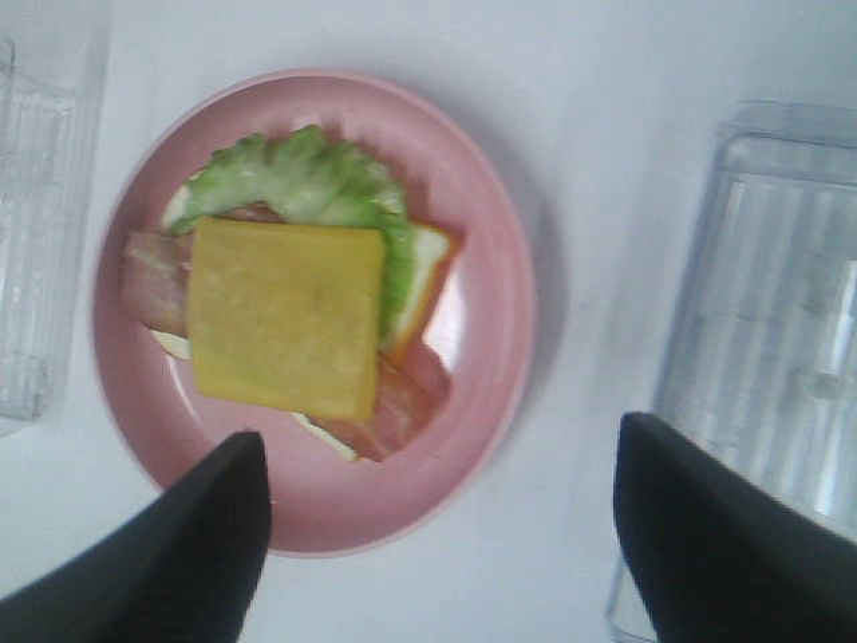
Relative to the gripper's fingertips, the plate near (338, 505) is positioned 3.8 centimeters left, 12.6 centimeters down and 15.2 centimeters forward.
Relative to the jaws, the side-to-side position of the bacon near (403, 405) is 0.7 centimeters left.
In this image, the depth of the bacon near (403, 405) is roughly 27.6 centimeters.
